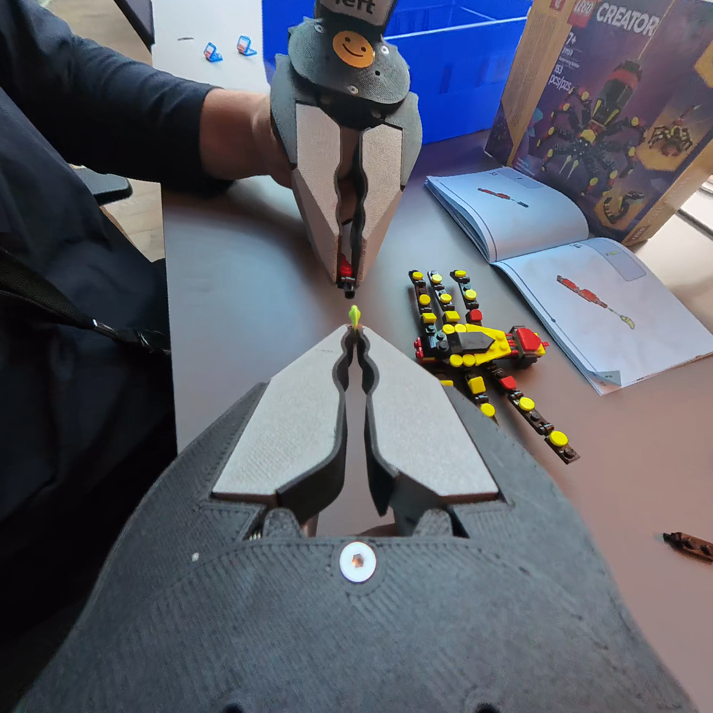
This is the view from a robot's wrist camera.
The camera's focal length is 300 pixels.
Prompt: delta depth the surface at (89,442) vs the surface at (341,418) in inches? Number only.
Response: 4.5

Prompt: What's the depth of the surface at (652,49) in this frame in inches? Number only.
Response: 8.1

Prompt: When you look at this picture and think about how far things are from the camera, which would you say is nearer, the surface at (350,499) or the surface at (221,266)?
Response: surface at (350,499)

Prompt: the depth at the surface at (144,439) in inches? Number only.
Response: 9.1

Prompt: Q: distance between the surface at (89,442) and the surface at (144,439) in inches? Number only.
Response: 1.4

Prompt: Give me the direct distance from the surface at (341,418) to the surface at (41,634). I need it in inches. Number only.
Response: 9.6

Prompt: How far is the surface at (41,634) from me, looking through this camera in inches? Number only.
Response: 6.8

